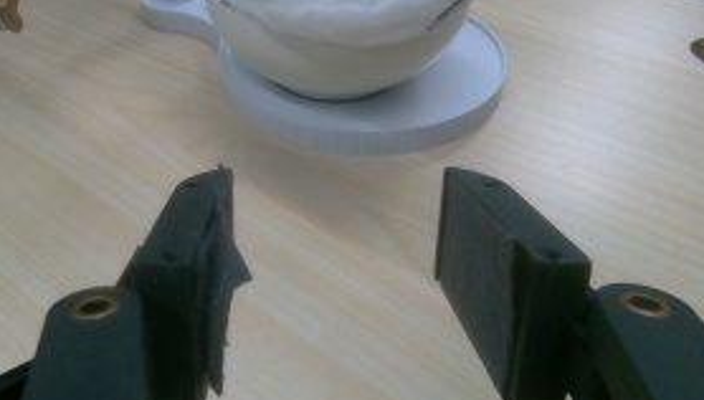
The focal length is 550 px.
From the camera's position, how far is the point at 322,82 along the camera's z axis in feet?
0.847

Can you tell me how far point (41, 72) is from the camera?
0.318 metres

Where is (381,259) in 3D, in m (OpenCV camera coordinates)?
(0.011, 0.024, 0.233)

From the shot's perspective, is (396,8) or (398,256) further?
(398,256)

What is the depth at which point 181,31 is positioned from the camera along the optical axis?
1.166 ft

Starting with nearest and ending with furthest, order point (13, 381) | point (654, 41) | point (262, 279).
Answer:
point (13, 381)
point (262, 279)
point (654, 41)

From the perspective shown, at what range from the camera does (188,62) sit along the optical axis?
333 millimetres

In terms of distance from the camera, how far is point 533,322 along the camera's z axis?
7.8 cm

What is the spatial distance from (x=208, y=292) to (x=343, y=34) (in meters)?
0.150

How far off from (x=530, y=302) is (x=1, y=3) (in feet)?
0.945

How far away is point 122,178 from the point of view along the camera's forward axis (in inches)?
10.08

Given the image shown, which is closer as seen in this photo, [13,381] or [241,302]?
[13,381]

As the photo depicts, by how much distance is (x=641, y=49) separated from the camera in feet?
1.227

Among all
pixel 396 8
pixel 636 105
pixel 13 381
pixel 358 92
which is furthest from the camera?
pixel 636 105

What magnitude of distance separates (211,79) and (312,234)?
13.5 centimetres

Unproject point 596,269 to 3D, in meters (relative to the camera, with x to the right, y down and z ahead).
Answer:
(0.098, 0.028, 0.237)

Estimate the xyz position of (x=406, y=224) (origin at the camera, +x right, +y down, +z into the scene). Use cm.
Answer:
(2.3, 1.0, 24.8)

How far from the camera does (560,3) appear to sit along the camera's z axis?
0.418 m

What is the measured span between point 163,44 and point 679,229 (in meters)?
0.302

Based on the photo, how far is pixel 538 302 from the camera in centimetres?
7.7

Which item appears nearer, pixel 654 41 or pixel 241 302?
pixel 241 302

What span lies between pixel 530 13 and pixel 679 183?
0.179m

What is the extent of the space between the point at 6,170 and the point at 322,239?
0.162 metres
